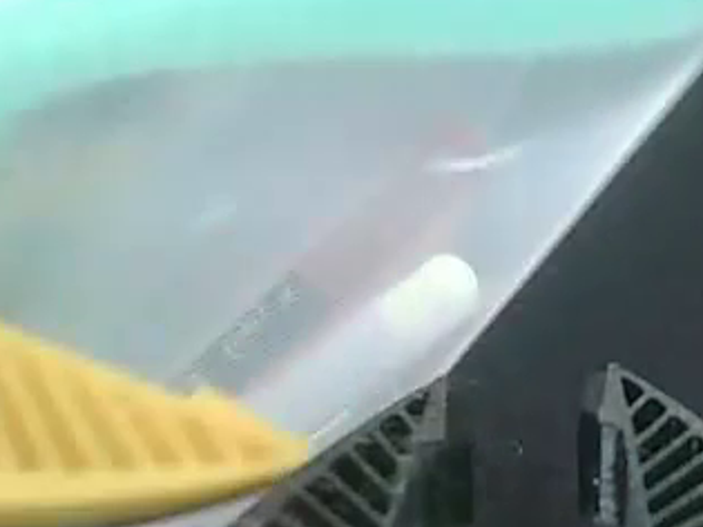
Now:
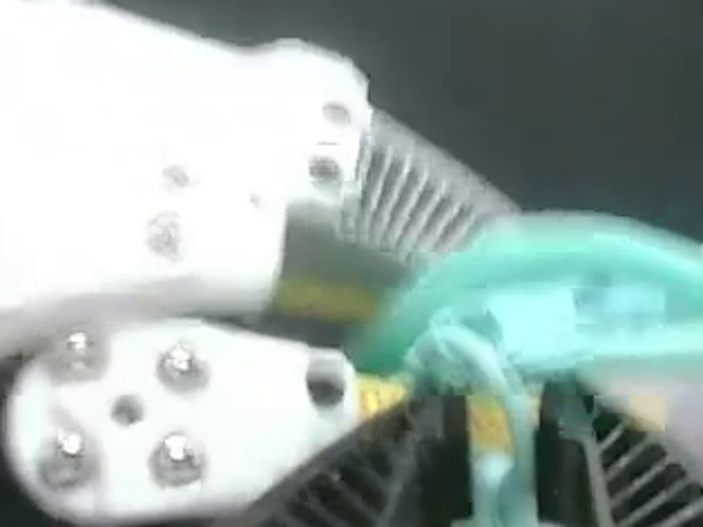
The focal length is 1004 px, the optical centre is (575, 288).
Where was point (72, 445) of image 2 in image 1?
out of view
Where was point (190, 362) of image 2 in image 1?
out of view
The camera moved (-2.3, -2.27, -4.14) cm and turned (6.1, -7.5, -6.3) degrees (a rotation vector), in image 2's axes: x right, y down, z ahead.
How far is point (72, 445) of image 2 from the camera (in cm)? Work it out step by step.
Match in image 1: out of view, so can't triangulate
Depth by eye ≈ 9.7 cm
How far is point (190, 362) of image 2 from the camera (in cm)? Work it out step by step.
Match in image 1: out of view, so can't triangulate
Depth by eye ≈ 10.6 cm
